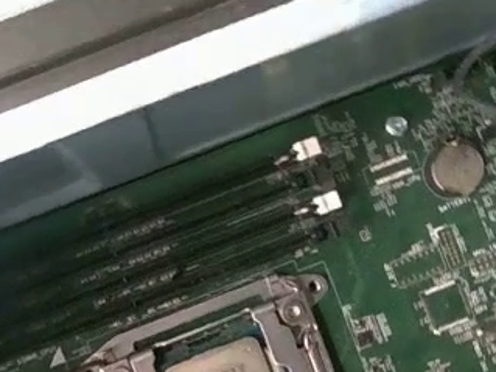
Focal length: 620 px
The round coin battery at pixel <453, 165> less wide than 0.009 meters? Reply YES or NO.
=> NO.
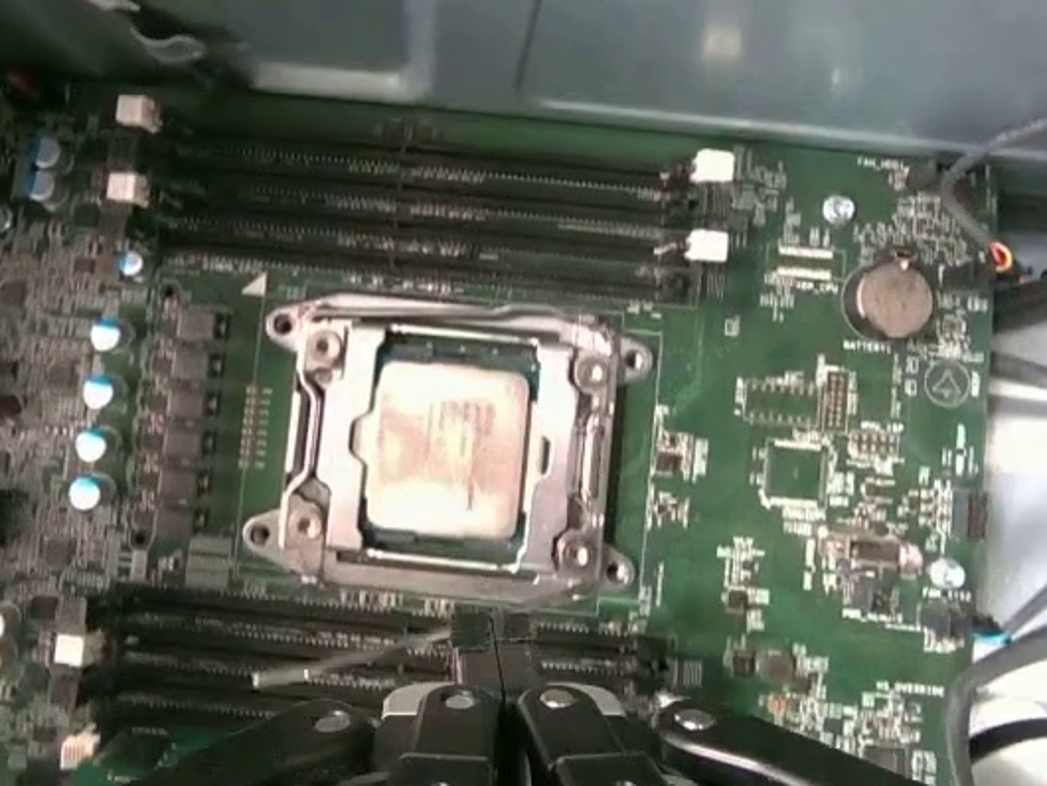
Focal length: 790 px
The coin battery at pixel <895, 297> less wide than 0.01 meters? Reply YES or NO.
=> NO.
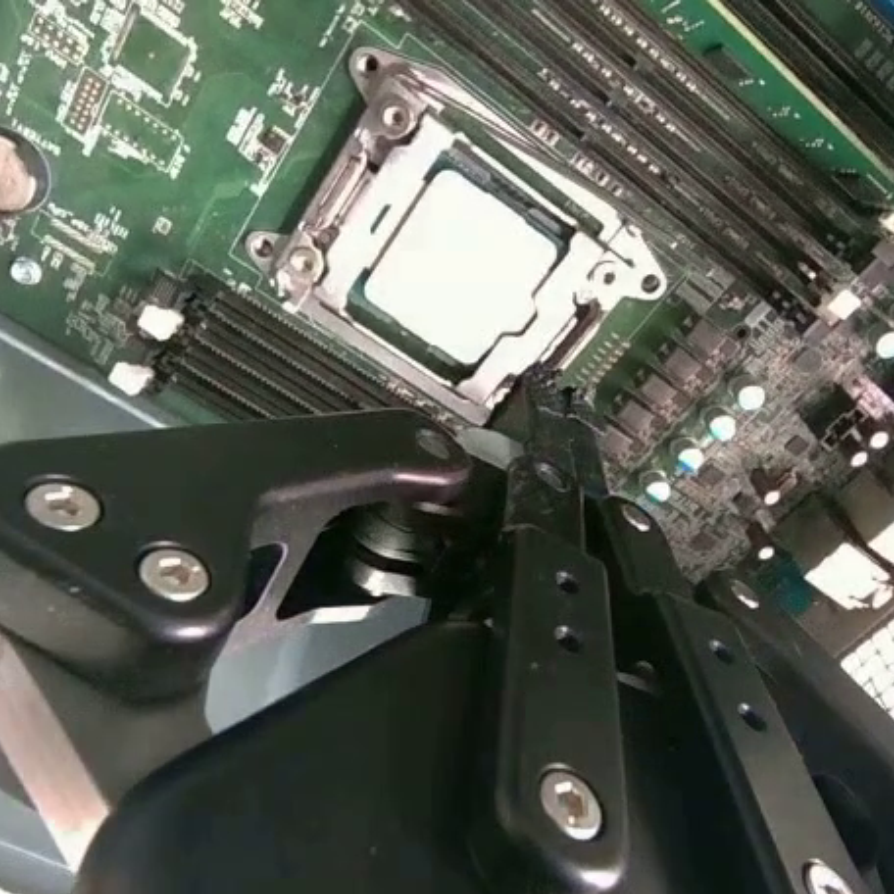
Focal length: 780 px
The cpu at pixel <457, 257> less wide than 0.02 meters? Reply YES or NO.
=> NO.
